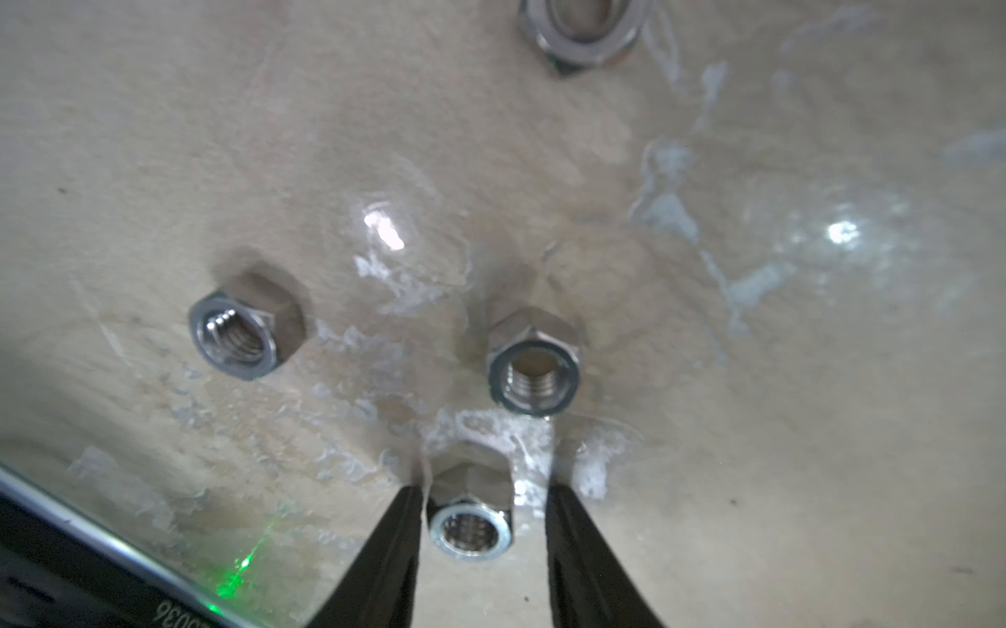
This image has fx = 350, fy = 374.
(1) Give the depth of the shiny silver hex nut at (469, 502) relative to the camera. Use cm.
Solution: Looking through the camera, the shiny silver hex nut at (469, 502) is about 7.9 centimetres away.
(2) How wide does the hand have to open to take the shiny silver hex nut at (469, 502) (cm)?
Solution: For the shiny silver hex nut at (469, 502), the width is 2.0 centimetres.
